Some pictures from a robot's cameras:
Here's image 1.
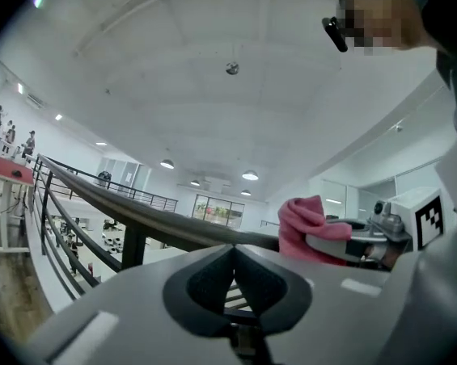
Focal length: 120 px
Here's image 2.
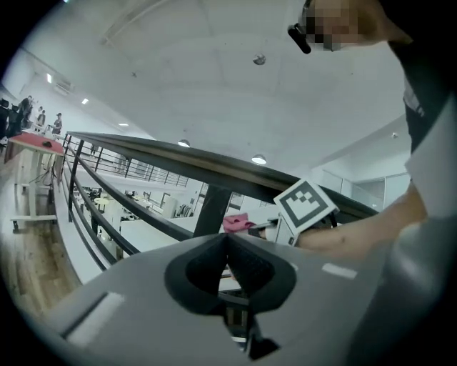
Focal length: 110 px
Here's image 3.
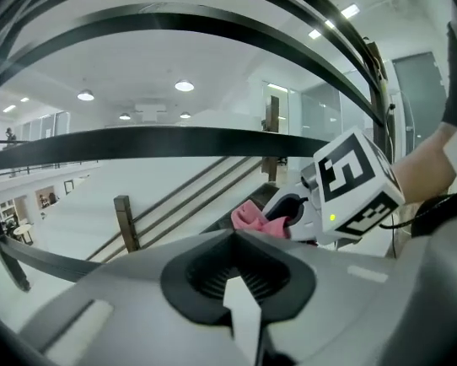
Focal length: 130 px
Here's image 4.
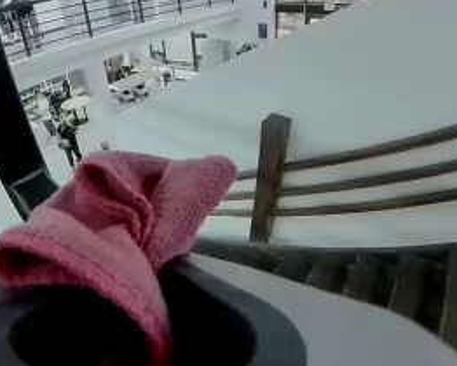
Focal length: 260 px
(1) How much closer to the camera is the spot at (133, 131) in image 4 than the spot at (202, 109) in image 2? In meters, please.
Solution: 0.75 m.
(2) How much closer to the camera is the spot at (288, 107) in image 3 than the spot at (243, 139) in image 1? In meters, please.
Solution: 1.14 m.
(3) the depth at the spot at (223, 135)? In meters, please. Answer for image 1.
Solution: 3.90 m.
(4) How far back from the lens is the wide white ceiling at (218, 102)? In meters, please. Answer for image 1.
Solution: 2.71 m.
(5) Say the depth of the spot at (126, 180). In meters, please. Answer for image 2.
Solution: 3.01 m.
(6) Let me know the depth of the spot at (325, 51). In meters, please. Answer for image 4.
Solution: 1.27 m.
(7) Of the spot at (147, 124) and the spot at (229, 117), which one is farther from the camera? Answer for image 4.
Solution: The spot at (147, 124).
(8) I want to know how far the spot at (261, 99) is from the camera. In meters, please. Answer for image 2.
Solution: 2.41 m.
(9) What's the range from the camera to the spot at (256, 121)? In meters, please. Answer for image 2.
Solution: 3.26 m.
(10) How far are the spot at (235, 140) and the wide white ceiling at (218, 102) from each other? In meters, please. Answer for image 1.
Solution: 1.46 m.
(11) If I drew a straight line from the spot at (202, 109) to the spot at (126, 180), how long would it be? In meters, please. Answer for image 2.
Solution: 3.69 m.
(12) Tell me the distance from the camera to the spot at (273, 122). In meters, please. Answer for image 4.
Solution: 1.55 m.
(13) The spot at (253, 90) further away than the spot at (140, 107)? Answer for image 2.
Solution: Nope.
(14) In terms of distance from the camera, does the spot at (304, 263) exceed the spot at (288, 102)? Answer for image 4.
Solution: Yep.
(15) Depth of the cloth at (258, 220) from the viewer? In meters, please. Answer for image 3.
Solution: 0.20 m.
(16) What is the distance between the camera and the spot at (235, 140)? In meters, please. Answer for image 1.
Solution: 3.96 m.
